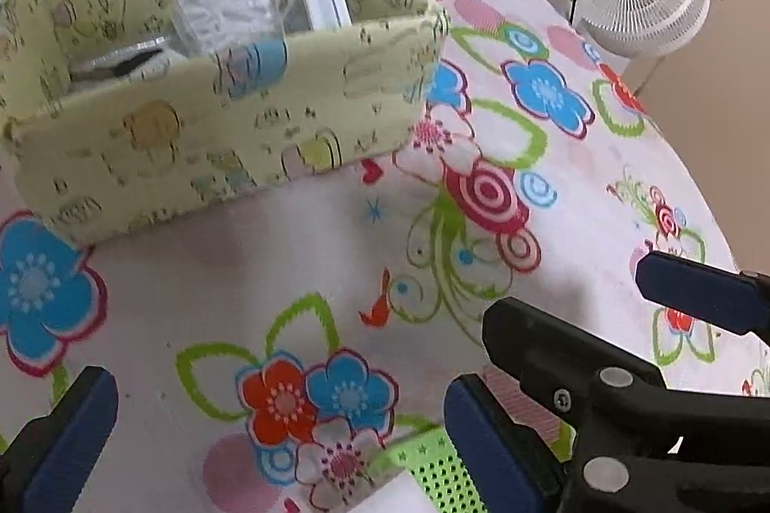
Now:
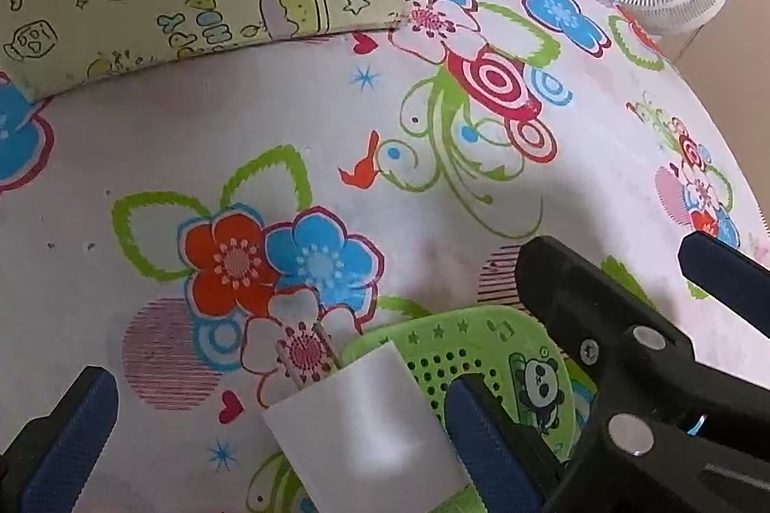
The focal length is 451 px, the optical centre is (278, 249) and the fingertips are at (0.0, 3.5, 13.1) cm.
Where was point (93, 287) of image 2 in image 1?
[171, 430]
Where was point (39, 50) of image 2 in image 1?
[85, 218]
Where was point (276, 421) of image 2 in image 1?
out of view
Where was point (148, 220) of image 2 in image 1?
[208, 370]
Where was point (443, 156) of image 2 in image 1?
[444, 284]
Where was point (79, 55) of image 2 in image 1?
[121, 217]
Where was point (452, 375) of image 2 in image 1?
[453, 472]
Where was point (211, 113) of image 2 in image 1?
[246, 263]
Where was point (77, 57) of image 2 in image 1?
[119, 219]
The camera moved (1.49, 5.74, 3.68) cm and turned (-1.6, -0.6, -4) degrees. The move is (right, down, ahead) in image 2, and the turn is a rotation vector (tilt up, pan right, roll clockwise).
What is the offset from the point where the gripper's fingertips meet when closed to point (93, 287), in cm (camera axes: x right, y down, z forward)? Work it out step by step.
Same point in image 1: (171, 430)
Lens distortion: too large to triangulate
Depth by eye ≈ 15.0 cm
Right of the camera ≈ -6.6 cm
Down from the camera ≈ 1.3 cm
Offset = (right, down, depth) - fingertips = (-6.6, 1.3, 15.0) - (0.0, 3.5, 13.1) = (-6.6, -2.2, 1.9) cm
Would the fingertips close on that exact spot? no
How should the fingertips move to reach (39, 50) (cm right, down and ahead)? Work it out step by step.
Same point in image 1: (85, 218)
Lens distortion: too large to triangulate
Depth by eye ≈ 15.4 cm
Right of the camera ≈ -9.8 cm
Down from the camera ≈ -8.2 cm
Offset = (right, down, depth) - fingertips = (-9.8, -8.2, 15.4) - (0.0, 3.5, 13.1) = (-9.8, -11.7, 2.3) cm
Would the fingertips close on that exact spot? no
